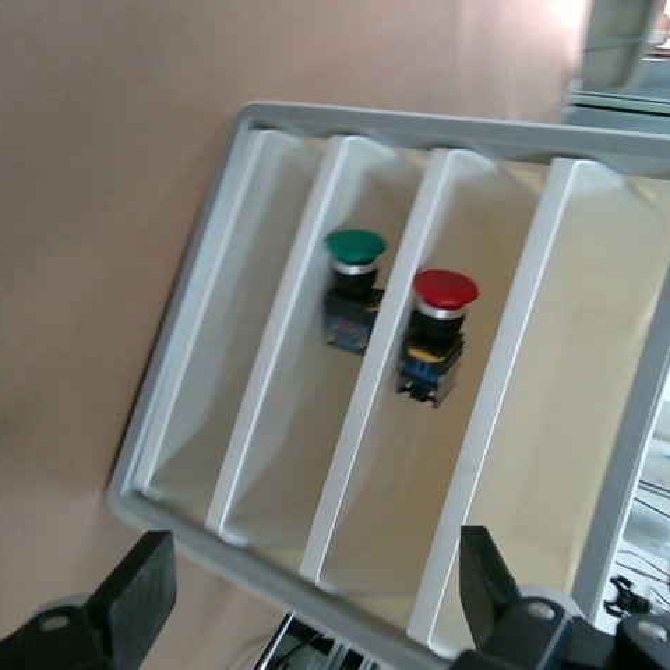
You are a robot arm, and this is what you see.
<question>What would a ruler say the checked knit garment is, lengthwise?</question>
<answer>no checked knit garment in this image</answer>
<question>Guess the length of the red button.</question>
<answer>roughly 4 cm</answer>
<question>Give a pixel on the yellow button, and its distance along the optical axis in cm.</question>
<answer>no yellow button in this image</answer>
